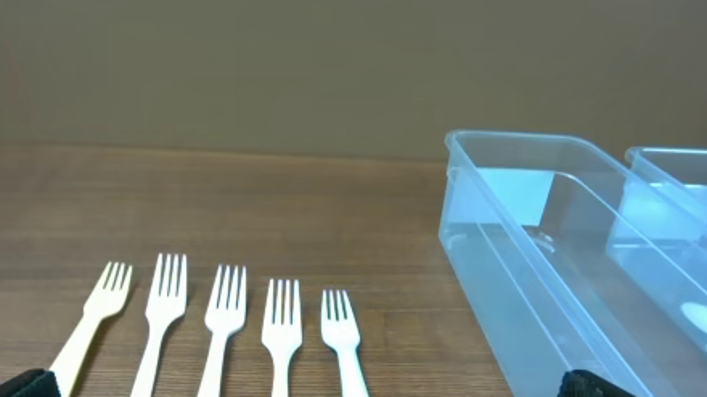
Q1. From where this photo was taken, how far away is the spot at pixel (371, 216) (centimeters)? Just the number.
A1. 51.7

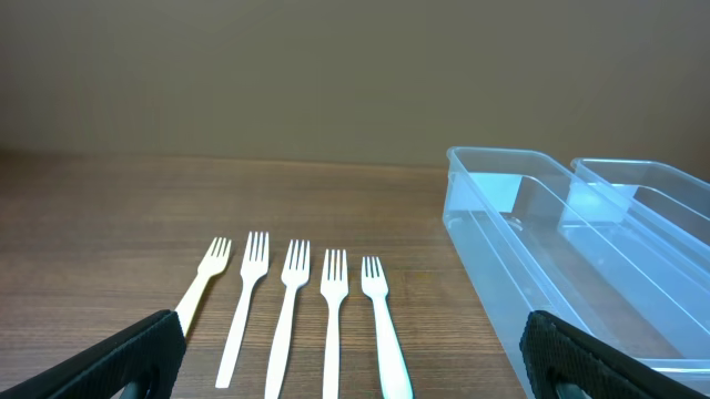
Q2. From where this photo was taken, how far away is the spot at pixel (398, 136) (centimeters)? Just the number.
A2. 61.8

